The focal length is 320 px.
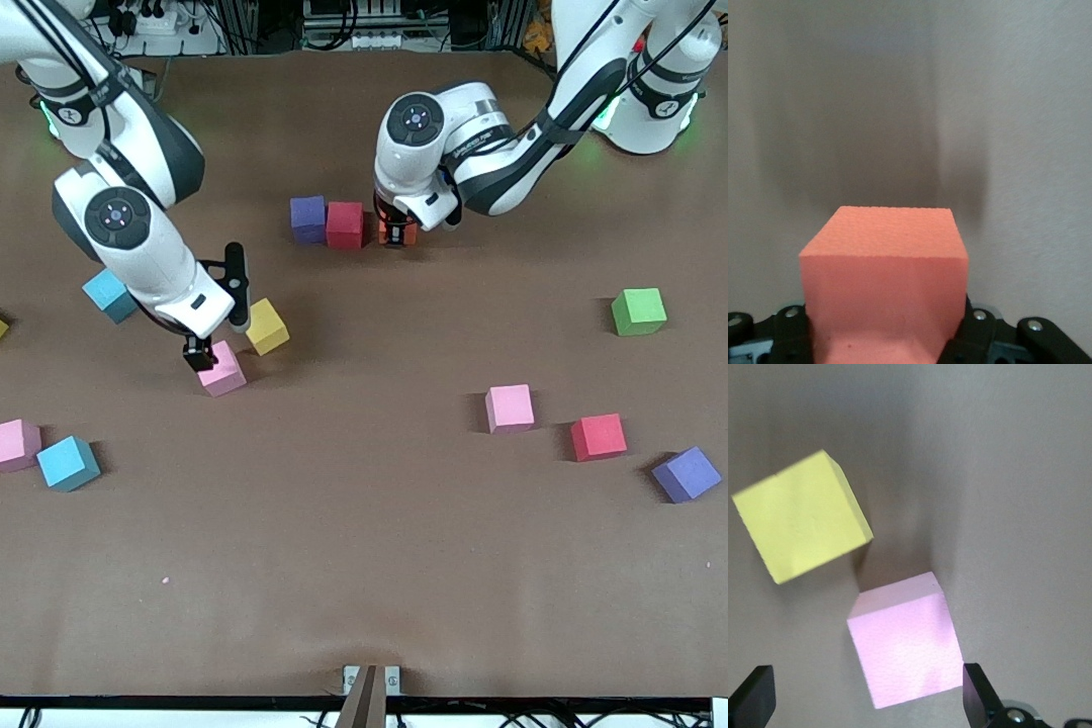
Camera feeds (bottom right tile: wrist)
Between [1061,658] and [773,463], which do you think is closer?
[773,463]

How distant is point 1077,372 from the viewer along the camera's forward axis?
243mm

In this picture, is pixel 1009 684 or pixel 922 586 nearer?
pixel 922 586

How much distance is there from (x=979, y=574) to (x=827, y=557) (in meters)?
0.122

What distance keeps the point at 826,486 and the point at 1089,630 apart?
0.749 ft

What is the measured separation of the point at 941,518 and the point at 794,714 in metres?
0.199

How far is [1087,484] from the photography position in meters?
0.250

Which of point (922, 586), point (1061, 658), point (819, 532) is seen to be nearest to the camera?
point (819, 532)

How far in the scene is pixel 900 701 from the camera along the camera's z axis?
0.191m

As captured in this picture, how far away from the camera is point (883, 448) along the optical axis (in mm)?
240

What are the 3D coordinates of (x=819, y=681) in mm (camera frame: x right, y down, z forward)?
(-74, 110, 253)

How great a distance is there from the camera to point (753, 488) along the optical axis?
0.594 feet

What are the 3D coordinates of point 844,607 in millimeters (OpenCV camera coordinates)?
(-52, 49, 249)

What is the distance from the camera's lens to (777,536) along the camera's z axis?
18.4 cm

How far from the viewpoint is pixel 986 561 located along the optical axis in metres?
0.251

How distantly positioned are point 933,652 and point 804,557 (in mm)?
95

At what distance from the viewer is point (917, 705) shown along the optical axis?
25.8 cm

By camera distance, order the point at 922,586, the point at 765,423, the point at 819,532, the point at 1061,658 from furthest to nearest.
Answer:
the point at 1061,658 → the point at 765,423 → the point at 922,586 → the point at 819,532

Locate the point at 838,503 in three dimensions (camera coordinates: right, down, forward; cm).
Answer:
(-4.2, -2.5, 18.4)

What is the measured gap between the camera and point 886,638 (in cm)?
18.7

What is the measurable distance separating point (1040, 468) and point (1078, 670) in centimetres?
16.3

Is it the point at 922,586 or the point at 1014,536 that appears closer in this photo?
the point at 922,586

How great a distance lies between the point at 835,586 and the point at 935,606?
94 millimetres
